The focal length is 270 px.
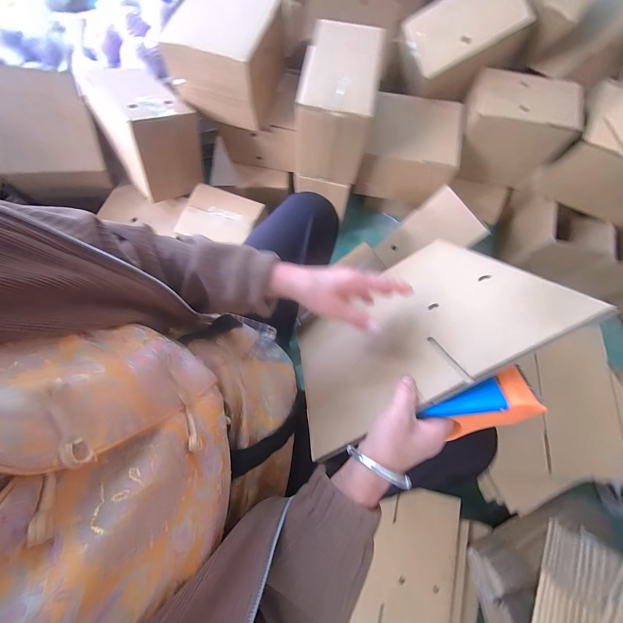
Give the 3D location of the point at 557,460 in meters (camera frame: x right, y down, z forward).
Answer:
(0.516, 0.313, 0.561)

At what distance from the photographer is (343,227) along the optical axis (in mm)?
1029

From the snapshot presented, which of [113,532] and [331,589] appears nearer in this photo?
[113,532]

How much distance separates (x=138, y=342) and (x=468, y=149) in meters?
0.933

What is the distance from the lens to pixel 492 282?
38.0 centimetres

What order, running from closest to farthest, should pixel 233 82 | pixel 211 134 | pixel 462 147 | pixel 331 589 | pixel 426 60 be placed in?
pixel 331 589 < pixel 233 82 < pixel 426 60 < pixel 462 147 < pixel 211 134

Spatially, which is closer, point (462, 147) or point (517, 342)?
point (517, 342)

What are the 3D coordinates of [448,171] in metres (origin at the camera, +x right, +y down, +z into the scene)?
(0.362, -0.371, 0.709)

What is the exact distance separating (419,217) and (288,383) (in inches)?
22.03

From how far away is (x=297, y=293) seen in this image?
1.066 ft

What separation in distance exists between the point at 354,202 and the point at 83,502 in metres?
1.006

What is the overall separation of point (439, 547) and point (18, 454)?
2.782ft

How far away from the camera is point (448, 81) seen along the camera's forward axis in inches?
27.92

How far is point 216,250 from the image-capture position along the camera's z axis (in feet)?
1.085

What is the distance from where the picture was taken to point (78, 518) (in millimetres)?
144

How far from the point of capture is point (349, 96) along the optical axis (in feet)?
1.961

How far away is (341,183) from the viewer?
0.765m

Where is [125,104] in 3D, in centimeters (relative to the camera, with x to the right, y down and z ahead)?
(-43.1, -47.9, 61.8)

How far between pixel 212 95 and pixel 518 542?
129.4cm

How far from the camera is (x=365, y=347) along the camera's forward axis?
1.354 ft

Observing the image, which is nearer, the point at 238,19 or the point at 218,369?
the point at 218,369

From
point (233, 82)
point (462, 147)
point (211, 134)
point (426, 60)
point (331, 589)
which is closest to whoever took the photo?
point (331, 589)

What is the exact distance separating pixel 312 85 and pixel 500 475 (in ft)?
3.055
